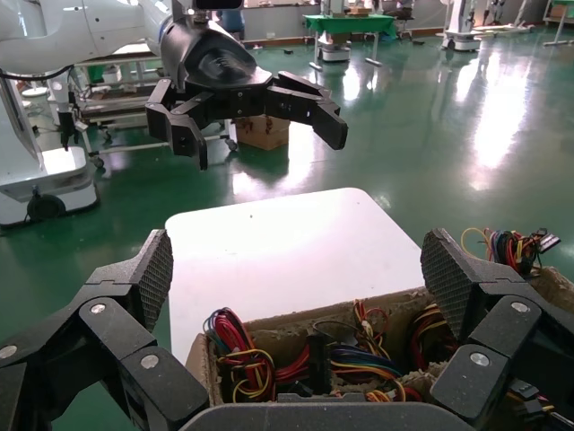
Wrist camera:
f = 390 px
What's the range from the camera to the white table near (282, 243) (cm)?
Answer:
94.1 cm
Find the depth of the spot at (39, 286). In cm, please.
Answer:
157.9 cm
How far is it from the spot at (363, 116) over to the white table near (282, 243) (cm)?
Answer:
272.7 cm
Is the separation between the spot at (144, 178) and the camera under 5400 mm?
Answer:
yes
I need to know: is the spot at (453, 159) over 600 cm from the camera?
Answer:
no
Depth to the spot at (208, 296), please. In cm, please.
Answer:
79.3 cm
